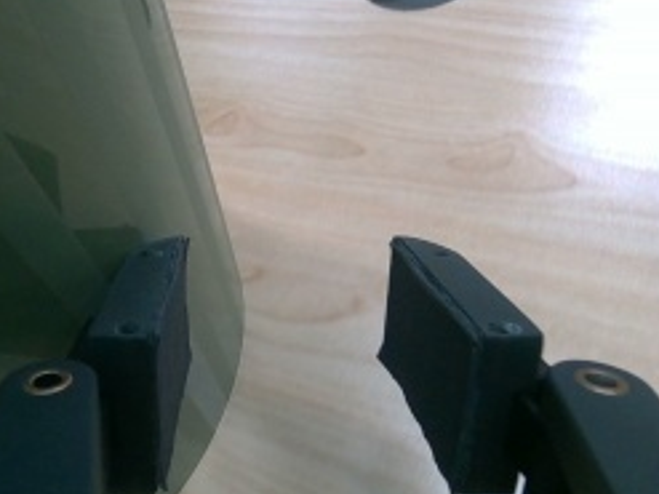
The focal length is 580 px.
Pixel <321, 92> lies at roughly 230 mm from the camera.
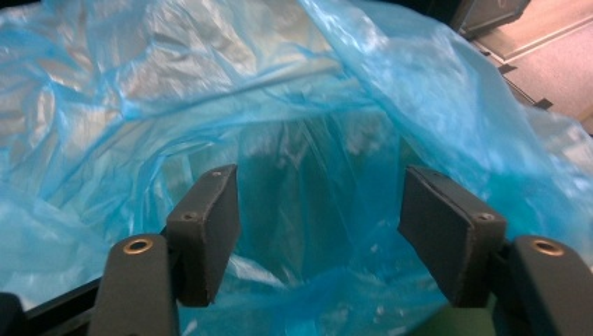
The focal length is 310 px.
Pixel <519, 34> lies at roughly 1659 mm from the camera.
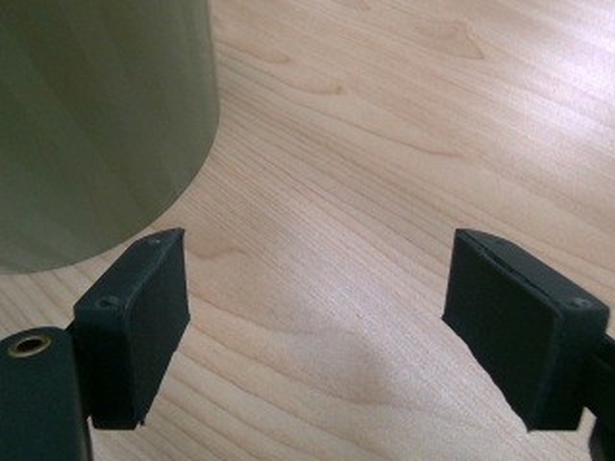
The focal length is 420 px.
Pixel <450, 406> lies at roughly 151 mm from the camera.
